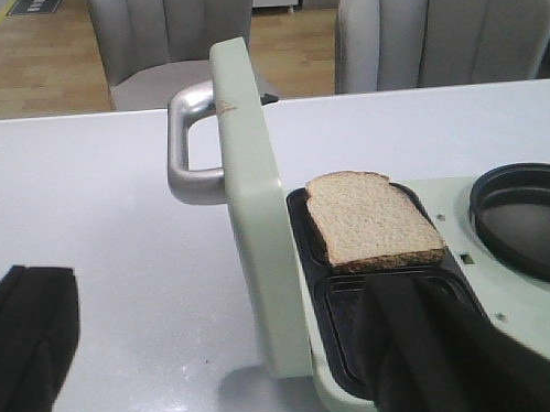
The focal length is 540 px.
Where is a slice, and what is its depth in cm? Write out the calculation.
Position in the image: (371, 227)
Edges: (317, 226), (420, 212)
Size in the image = sqrt((420 - 317)**2 + (226 - 212)**2) = 104 px
Actual size ~ 10.2 cm
Distance from the camera = focal length * actual size / size in the image = 540 * 10.2 / 104 = 53.0 cm
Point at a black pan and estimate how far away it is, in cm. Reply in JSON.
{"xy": [518, 199], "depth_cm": 55.7}
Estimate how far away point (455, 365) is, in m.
0.083
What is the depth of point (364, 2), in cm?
120.8
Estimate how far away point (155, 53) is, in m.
1.667
